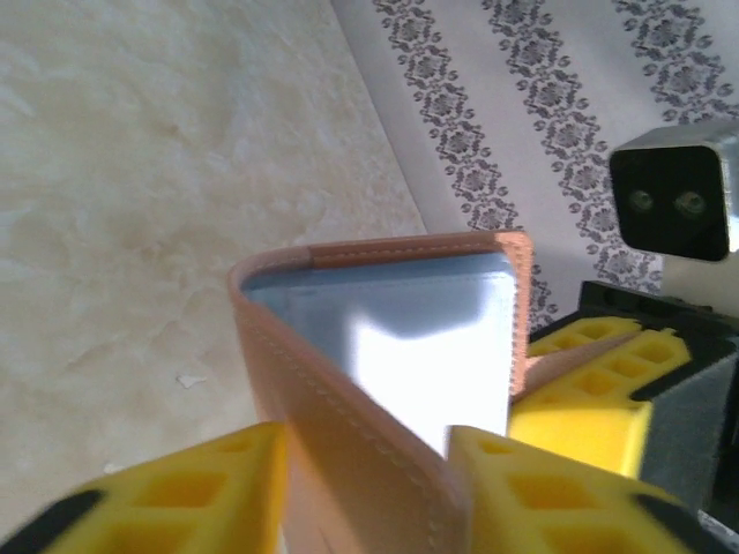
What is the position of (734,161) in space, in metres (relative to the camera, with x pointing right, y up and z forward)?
(0.113, 0.036, 0.136)

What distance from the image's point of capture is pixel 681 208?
15.3 centimetres

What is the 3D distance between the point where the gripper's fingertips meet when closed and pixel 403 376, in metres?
0.027

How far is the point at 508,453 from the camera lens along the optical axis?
77 millimetres

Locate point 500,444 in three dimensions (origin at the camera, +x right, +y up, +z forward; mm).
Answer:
(25, -29, 81)

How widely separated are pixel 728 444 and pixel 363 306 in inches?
5.35

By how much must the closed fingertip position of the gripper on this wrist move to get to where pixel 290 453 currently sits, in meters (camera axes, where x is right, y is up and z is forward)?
(-0.017, -0.005, 0.009)

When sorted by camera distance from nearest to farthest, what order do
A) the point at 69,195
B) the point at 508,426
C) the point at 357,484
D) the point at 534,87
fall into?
the point at 357,484 < the point at 508,426 < the point at 69,195 < the point at 534,87

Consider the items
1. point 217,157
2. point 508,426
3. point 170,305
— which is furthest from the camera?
point 217,157

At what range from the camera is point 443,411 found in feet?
0.397

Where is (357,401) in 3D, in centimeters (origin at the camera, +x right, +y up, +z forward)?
(-0.1, -2.0, 7.6)

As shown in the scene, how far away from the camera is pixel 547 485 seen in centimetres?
7.2

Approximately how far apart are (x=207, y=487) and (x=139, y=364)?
0.154m

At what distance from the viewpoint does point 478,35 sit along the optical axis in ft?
2.036

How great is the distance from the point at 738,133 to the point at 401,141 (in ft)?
1.907

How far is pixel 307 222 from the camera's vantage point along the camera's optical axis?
1.215ft

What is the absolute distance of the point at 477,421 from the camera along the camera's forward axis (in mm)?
124

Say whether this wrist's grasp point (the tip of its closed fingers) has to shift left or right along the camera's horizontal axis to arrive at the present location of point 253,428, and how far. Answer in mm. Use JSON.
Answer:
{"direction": "left", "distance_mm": 21}

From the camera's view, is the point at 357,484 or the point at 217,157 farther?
the point at 217,157

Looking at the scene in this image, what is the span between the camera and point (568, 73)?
581 mm

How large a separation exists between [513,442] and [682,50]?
640 mm

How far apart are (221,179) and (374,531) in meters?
0.262

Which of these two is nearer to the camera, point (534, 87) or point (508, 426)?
point (508, 426)

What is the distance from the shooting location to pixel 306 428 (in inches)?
3.58

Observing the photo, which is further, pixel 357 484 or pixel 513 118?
pixel 513 118

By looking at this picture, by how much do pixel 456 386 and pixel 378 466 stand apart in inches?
2.01

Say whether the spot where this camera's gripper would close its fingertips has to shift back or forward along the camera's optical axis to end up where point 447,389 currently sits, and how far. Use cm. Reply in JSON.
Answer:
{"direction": "forward", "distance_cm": 2.5}
